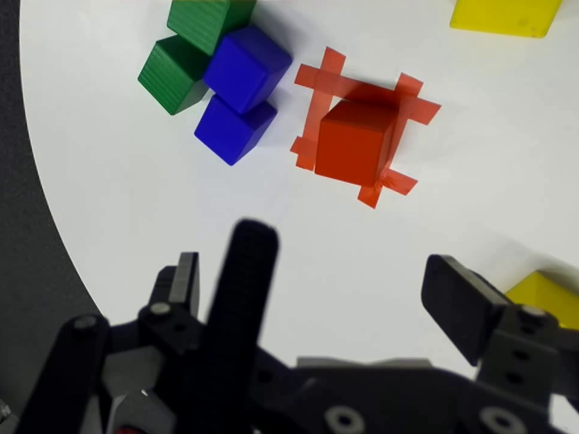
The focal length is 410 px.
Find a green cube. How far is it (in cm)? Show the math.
Pixel: (201, 18)
Edges: (169, 27), (240, 27)
Size in the image = 240 − 169 = 71 px
Actual size ≈ 6.0 cm
Depth = focal length × actual size / size in the image = 410 × 6.0 / 71 = 34.6 cm
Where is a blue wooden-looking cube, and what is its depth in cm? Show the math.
Pixel: (249, 64)
Edges: (221, 96), (270, 39)
Size in the image = √((270 − 221)² + (96 − 39)²) = 75 px
Actual size ≈ 6.3 cm
Depth = focal length × actual size / size in the image = 410 × 6.3 / 75 = 34.4 cm
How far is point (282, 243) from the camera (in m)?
0.47
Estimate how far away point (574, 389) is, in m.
0.11
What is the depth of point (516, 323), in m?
0.11
